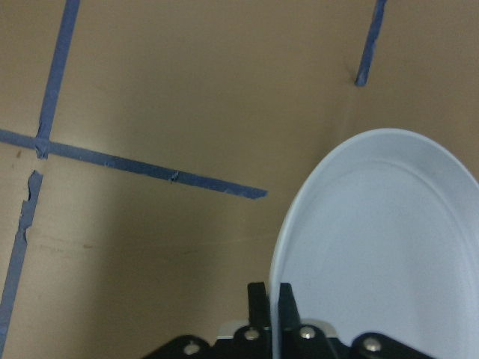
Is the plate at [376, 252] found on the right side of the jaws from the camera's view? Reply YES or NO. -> YES
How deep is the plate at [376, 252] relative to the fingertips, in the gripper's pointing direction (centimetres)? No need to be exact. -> 4 cm
